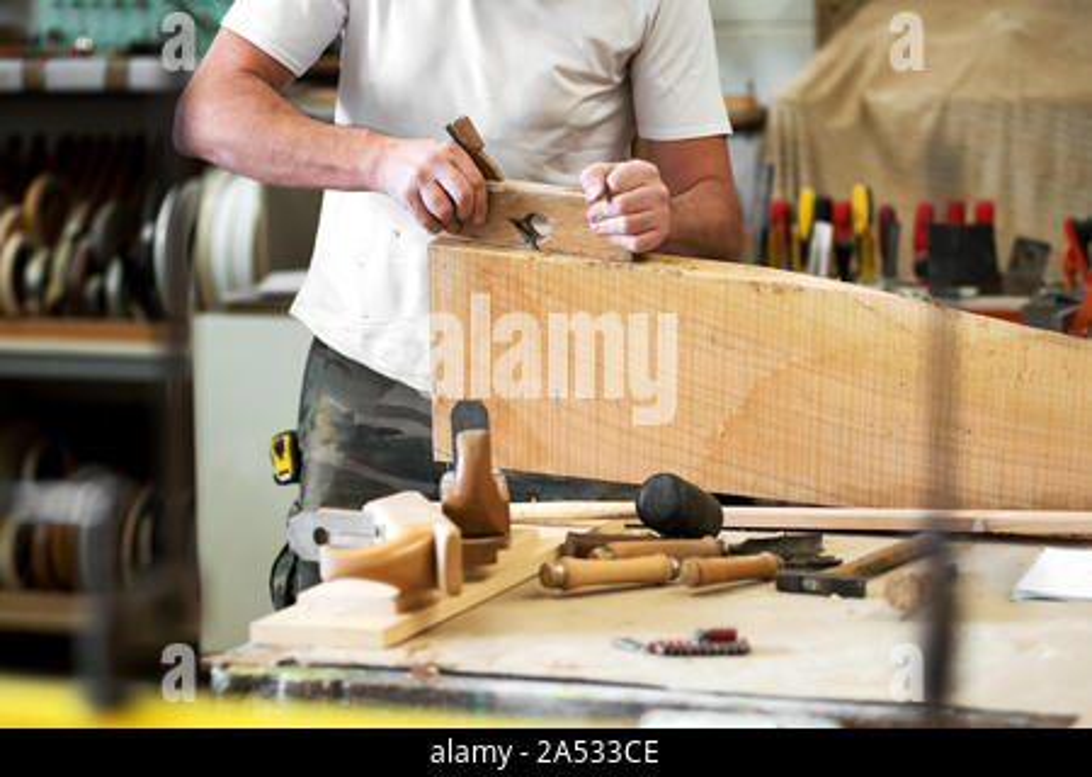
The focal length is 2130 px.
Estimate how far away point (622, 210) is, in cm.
283.5
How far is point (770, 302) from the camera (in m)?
2.839
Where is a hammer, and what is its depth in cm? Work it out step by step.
Position in the image: (855, 571)
Endpoints: (777, 588), (930, 547)
Span in the image = sqrt((930 - 777)^2 + (588 - 547)^2) = 158 px
Physical span ≈ 19.0 cm
Distance = focal length * physical span / span in the image = 2130 * 19.0 / 158 = 256.1 cm
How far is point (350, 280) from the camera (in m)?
3.282
